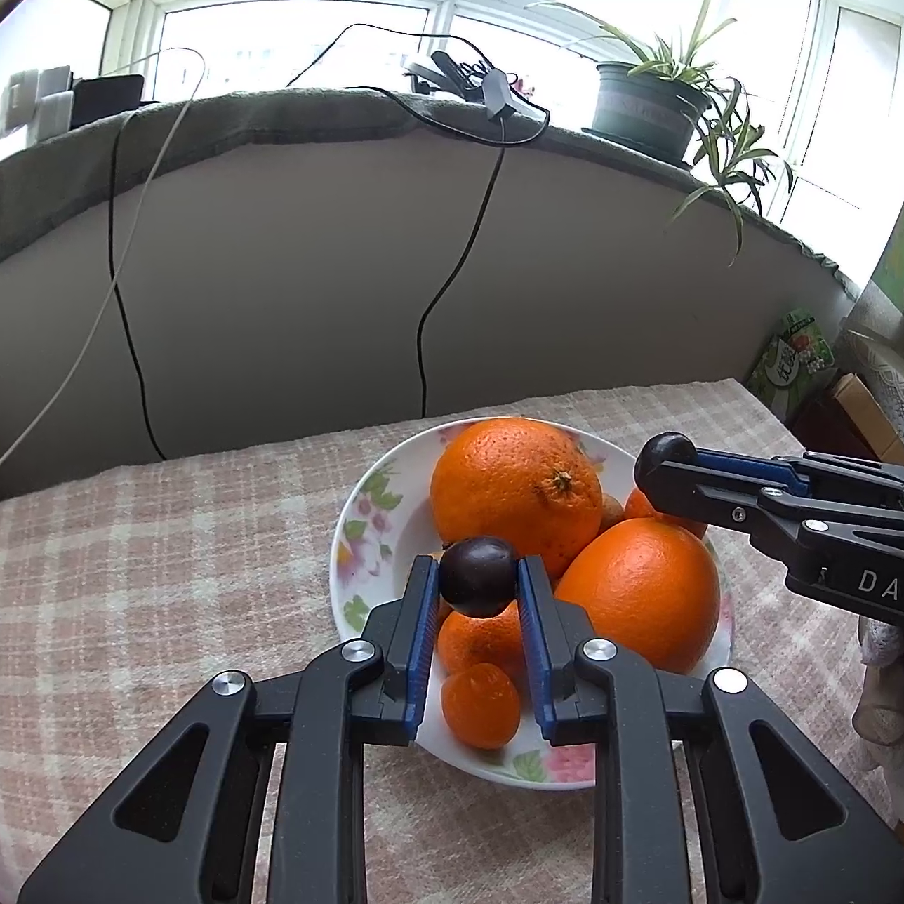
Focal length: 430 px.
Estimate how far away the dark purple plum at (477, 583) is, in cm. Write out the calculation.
Physical span ≈ 2.3 cm
Edges: (476, 617), (479, 536)
Apparent span = √((479 − 476)² + (617 − 536)²) = 81 px
Distance = focal length × physical span ÷ apparent span = 430 × 2.3 ÷ 81 = 12.2 cm
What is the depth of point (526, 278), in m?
0.380
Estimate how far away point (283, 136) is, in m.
0.209
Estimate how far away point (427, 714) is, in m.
0.123
